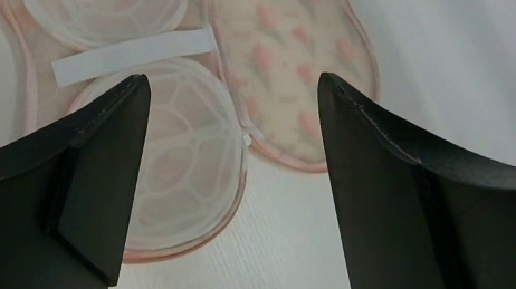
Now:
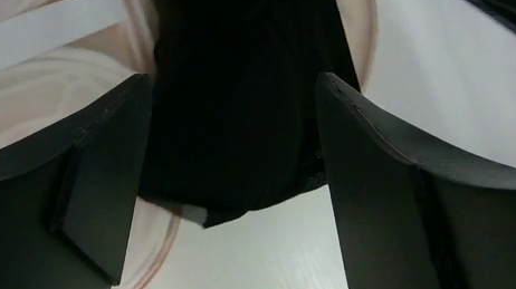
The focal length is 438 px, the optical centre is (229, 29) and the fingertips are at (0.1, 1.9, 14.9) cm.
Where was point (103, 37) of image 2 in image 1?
[202, 57]
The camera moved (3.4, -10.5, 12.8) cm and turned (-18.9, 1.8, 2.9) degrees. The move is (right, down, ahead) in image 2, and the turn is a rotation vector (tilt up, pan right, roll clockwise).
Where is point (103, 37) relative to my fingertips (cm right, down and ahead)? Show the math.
Same point in image 1: (202, 57)
Lens distortion: small
With the camera's turn undone = (202, 57) rotated by (18.9, -1.8, -2.9) degrees = (185, -89)
Disparity in y = -89 − 37 = -126 px
Pixels from centre = -89 − 29 = -118 px
Depth = (focal length × move down − pixels from centre × move ahead) / disparity = (438 × (-10.5) − (-118) × 12.8) / (-126) = (-4599 − (-1510.4)) / (-126) = -3088.6 / (-126) = 24.5 cm
Right of the camera = (x − centre x) × depth / focal length = (103 − 229) × 24.5 / 438 = -7.0 cm
Down from the camera = (y − centre y) × depth / focal length = (37 − 29) × 24.5 / 438 = 0.4 cm
Offset = (right, down, depth) − fingertips = (-7.0, 0.4, 24.5) − (0.1, 1.9, 14.9) = (-7.1, -1.5, 9.6) cm
Is that point where the fingertips would close? no
